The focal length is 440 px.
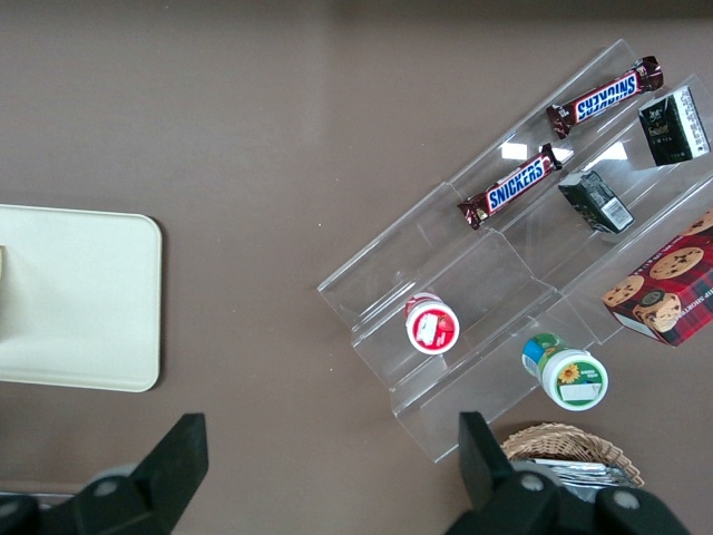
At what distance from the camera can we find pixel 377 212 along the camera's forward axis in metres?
0.60

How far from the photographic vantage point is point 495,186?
1.684ft

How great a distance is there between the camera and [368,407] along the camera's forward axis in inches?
25.06

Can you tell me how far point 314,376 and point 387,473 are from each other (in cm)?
18.0

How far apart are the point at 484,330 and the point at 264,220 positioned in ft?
1.11

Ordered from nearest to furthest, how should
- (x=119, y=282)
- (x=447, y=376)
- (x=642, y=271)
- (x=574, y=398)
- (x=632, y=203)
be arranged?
(x=574, y=398), (x=642, y=271), (x=447, y=376), (x=632, y=203), (x=119, y=282)

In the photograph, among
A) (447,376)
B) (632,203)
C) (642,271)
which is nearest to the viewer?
(642,271)

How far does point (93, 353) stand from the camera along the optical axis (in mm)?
650

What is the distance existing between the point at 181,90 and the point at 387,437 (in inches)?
22.06

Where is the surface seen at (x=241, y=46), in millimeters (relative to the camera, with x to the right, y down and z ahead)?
(-160, -286, 583)

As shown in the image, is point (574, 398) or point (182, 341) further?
point (182, 341)

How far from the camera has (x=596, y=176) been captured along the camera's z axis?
49.2cm

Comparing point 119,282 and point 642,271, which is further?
point 119,282

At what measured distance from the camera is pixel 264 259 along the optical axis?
0.62 m

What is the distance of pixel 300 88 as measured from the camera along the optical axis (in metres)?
0.59

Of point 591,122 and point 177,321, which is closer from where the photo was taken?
point 591,122

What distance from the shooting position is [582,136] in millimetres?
568

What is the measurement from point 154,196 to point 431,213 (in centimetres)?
38.3

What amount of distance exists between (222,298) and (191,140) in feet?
0.72

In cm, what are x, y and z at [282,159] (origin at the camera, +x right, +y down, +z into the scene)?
(-11.0, -14.1, 59.8)

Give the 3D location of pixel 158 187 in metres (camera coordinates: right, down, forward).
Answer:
(-0.282, -0.106, 0.613)

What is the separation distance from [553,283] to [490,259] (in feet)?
0.29

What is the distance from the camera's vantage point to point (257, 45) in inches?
22.88
